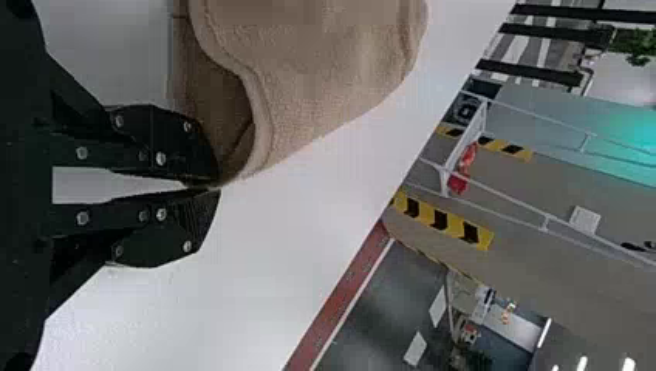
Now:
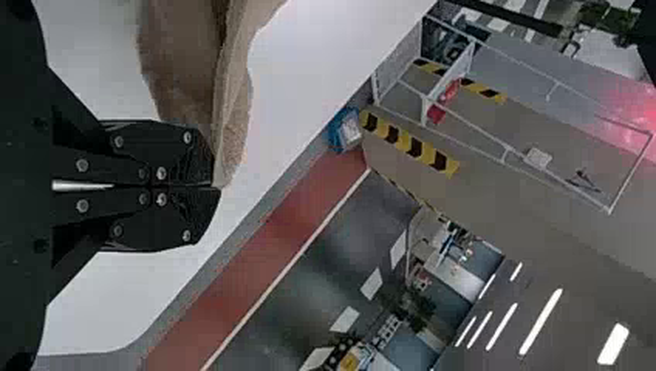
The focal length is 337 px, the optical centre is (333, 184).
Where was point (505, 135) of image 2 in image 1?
[539, 195]
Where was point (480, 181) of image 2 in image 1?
[521, 253]
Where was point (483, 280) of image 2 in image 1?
[539, 326]
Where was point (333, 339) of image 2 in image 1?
out of view
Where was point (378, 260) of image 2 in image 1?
[418, 322]
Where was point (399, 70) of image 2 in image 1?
hidden
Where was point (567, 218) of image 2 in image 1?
[641, 293]
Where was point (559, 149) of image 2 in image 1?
[606, 207]
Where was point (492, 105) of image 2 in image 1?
[518, 163]
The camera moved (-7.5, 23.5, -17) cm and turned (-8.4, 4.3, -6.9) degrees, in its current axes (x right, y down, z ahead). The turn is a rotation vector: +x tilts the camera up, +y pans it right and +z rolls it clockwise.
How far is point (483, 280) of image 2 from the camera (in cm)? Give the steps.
Same point in image 1: (539, 326)
Lens distortion: small
Corrected for the turn = (539, 326) rotated by (8.4, -4.3, 6.9) degrees = (483, 286)
Disparity in y = 286 - 280 = 6 px, too small to triangulate
Depth ~ 1236.7 cm
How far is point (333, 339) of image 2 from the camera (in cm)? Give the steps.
Same point in image 1: out of view, so can't triangulate
Depth ~ 702.9 cm
